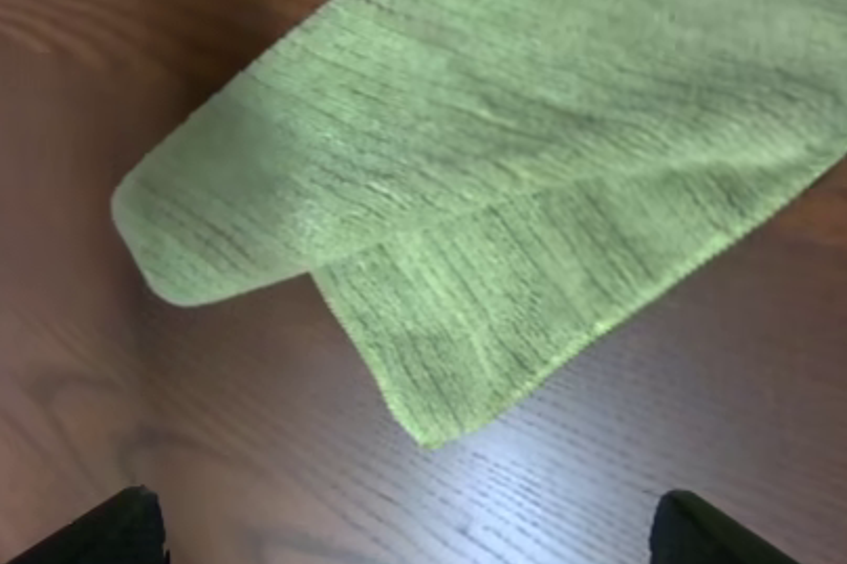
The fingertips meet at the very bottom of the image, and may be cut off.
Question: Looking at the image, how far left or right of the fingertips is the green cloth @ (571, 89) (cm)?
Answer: Right by 6.2 cm

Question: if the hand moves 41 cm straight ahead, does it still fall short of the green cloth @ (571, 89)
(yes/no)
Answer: No

